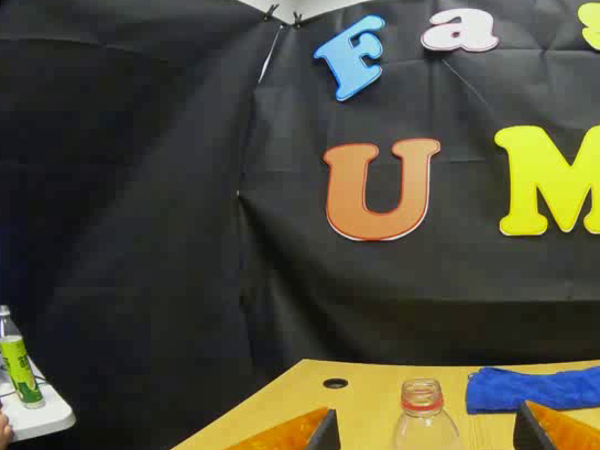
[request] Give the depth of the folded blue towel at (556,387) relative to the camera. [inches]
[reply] 15.5
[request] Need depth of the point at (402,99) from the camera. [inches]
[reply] 33.2
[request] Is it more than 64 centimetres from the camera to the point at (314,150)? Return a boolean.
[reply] True
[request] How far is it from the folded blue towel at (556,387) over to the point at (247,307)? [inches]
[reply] 29.4
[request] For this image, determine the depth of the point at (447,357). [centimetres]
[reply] 66.5
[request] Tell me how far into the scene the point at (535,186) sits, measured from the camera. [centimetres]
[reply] 61.0
